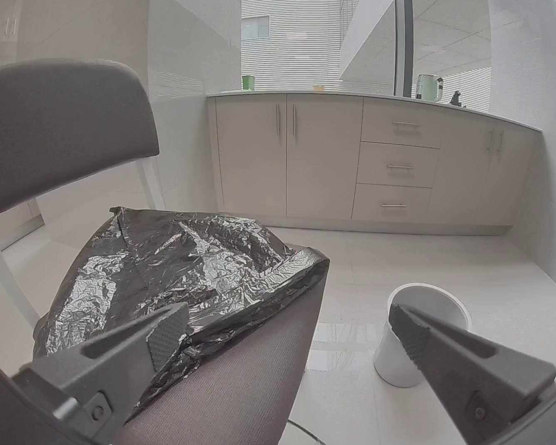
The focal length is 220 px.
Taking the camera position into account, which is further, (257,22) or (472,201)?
(257,22)

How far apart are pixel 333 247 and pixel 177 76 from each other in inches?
44.04

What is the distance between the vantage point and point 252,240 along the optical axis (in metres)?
0.328

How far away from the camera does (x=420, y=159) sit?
96.6 cm

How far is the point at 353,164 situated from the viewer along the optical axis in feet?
3.434

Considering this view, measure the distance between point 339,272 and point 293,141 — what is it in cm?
68.3

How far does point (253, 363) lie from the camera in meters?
0.204

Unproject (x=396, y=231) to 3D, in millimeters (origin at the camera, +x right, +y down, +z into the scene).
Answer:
(740, 64, 1244)

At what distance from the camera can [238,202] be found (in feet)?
4.140

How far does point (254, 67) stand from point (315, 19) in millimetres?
577

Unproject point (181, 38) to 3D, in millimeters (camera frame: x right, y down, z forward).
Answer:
(-408, -745, 655)

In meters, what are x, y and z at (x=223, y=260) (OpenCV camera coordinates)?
(-0.074, 0.052, 0.290)

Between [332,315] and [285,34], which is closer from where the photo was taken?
[332,315]

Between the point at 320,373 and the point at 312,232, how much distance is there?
2.772 feet

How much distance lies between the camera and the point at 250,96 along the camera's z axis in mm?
962

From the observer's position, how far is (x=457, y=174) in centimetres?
95.6

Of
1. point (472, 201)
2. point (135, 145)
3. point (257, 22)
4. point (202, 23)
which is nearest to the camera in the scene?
point (135, 145)

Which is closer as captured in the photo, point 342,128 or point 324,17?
point 342,128

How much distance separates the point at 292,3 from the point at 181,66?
45.05 inches

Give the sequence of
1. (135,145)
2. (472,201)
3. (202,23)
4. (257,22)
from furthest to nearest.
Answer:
(257,22), (472,201), (202,23), (135,145)

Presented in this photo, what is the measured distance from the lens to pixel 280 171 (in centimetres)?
112.8

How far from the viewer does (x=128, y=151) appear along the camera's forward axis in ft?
1.120

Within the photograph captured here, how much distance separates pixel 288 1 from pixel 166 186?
159.3 centimetres
